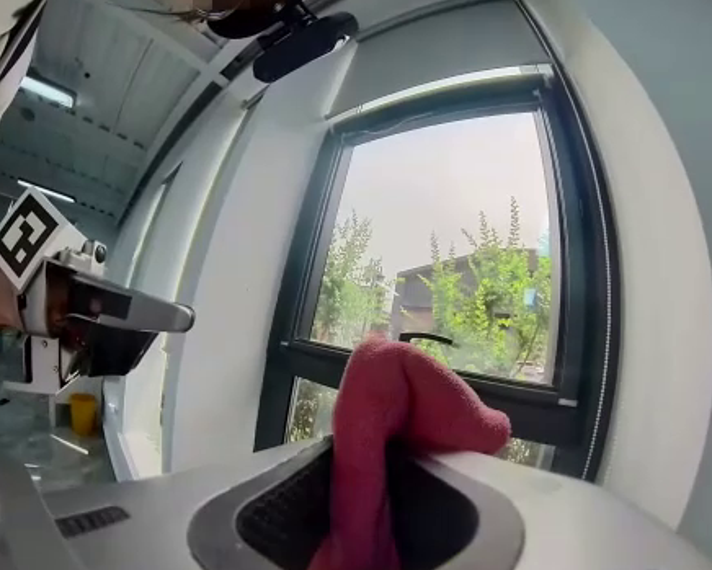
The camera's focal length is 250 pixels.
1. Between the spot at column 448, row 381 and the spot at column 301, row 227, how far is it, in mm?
736 mm.
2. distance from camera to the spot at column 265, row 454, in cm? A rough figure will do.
7 cm.
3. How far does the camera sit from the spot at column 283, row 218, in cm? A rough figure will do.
71 cm.
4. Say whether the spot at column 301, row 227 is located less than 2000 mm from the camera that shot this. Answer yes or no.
Yes.
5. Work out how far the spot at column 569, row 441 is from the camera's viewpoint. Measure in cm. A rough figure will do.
28 cm.
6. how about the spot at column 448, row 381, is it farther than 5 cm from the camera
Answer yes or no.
Yes.
